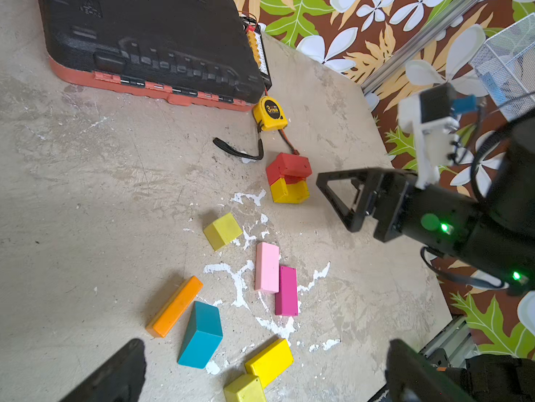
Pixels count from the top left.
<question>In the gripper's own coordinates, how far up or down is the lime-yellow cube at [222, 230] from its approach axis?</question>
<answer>The up/down offset of the lime-yellow cube at [222, 230] from the tool axis, in the end effector's frame, is 56 millimetres down.</answer>
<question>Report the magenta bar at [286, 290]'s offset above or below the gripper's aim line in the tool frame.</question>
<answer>In the tool frame, the vertical correction needed to align with the magenta bar at [286, 290] is 147 millimetres down.</answer>
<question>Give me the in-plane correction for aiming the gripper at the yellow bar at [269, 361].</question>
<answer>Shift 6 millimetres to the right and 181 millimetres down.</answer>
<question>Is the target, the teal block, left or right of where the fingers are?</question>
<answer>I'm going with left.</answer>
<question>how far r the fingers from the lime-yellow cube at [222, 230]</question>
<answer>Around 204 millimetres, I'd say.</answer>
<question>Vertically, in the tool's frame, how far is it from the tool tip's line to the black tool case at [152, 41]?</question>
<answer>130 millimetres up in the wrist view.</answer>
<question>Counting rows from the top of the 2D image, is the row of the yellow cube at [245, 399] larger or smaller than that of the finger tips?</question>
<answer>The row number is larger for the yellow cube at [245, 399].</answer>
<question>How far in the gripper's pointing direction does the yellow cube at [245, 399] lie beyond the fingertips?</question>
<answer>About 79 millimetres.</answer>
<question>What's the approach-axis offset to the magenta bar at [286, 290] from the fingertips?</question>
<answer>Roughly 194 millimetres ahead of the tips.</answer>
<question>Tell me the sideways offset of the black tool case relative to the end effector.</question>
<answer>Roughly 129 millimetres to the left for the black tool case.</answer>
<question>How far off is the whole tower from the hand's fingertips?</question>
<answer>Around 312 millimetres to the whole tower.</answer>
